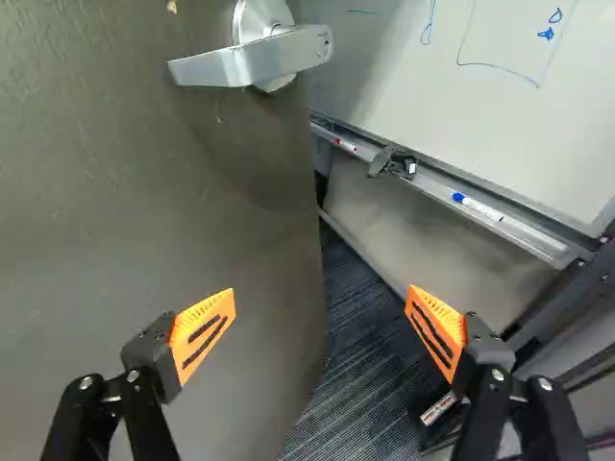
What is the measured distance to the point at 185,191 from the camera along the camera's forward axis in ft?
0.696

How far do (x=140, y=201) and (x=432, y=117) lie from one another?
2.188 ft

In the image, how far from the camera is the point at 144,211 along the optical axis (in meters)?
0.187

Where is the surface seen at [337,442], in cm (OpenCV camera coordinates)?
(7.5, 68.3, 76.4)

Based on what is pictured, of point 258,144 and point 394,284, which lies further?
point 394,284

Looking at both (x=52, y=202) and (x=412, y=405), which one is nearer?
(x=52, y=202)

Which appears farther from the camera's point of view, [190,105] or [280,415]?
[280,415]

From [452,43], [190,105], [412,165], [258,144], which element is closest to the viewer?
[190,105]

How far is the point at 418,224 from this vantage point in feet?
3.047

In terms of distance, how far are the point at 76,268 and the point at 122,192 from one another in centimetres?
6.1

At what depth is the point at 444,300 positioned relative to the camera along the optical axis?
92.7 centimetres

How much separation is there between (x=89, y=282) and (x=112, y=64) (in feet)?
0.497

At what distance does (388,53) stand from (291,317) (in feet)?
2.423

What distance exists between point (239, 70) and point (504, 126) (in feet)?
1.796

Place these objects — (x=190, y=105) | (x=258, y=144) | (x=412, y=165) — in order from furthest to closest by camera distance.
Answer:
(x=412, y=165) > (x=258, y=144) > (x=190, y=105)

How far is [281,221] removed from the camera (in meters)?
0.358

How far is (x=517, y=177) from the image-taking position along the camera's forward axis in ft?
1.564

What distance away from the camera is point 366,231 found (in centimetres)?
127.9

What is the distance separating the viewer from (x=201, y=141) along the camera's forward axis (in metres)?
0.211

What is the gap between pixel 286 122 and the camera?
301 mm

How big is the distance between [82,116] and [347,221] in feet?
4.371

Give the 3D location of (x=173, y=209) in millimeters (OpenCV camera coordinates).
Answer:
(-129, -28, 207)

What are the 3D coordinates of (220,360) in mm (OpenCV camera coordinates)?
(-139, 176, 332)
